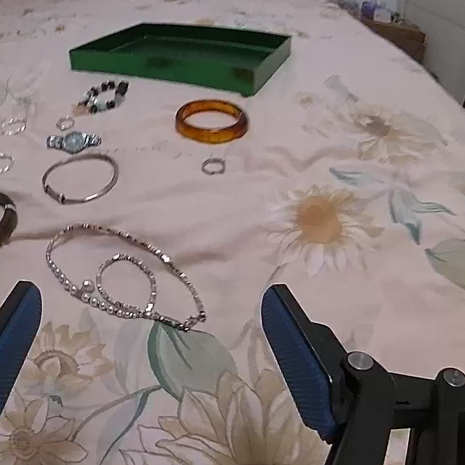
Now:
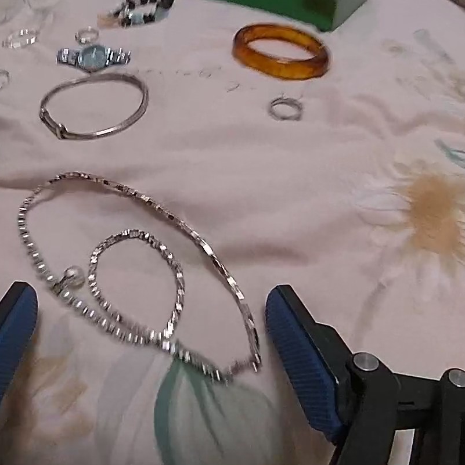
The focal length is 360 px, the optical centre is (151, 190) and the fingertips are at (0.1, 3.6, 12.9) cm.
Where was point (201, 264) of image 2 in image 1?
[163, 268]
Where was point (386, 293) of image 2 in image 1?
[281, 272]
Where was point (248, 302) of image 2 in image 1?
[193, 285]
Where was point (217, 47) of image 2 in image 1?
[164, 124]
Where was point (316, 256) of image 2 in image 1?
[233, 255]
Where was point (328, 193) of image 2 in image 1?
[242, 216]
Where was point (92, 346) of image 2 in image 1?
[105, 322]
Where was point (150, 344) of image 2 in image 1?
[139, 316]
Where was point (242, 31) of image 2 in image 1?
[181, 109]
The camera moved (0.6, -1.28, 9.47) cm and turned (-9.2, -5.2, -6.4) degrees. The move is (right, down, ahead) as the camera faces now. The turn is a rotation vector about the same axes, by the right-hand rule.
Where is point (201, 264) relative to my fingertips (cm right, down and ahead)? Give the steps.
In image 1: (163, 268)
Lens distortion: small
Without the rotation = (163, 268) rotated by (9.2, 5.2, 6.4) degrees = (190, 212)
Shift in y = 212 - 264 = -52 px
Pixels from centre = 212 - 190 = 22 px
Depth = (focal length * move down - pixels from centre * move ahead) / shift = (360 * (-1.28) - 22 * 9.47) / (-52) = (-460.8 - 208.34) / (-52) = -669.14 / (-52) = 12.9 cm
Right of the camera = (x - centre x) * depth / focal length = (201 - 151) * 12.9 / 360 = 1.8 cm
Down from the camera = (y - centre y) * depth / focal length = (264 - 190) * 12.9 / 360 = 2.7 cm
Offset = (right, down, depth) - fingertips = (1.8, 2.7, 12.9) - (0.1, 3.6, 12.9) = (1.7, -0.9, 0.0) cm
Would the fingertips close on that exact spot? yes
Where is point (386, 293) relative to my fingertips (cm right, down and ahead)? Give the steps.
In image 1: (281, 272)
Lens distortion: too large to triangulate
Depth by eye ≈ 11.3 cm
Right of the camera ≈ 9.1 cm
Down from the camera ≈ 4.0 cm
Offset = (right, down, depth) - fingertips = (9.1, 4.0, 11.3) - (0.1, 3.6, 12.9) = (9.0, 0.4, -1.6) cm
Would the fingertips close on that exact spot? no
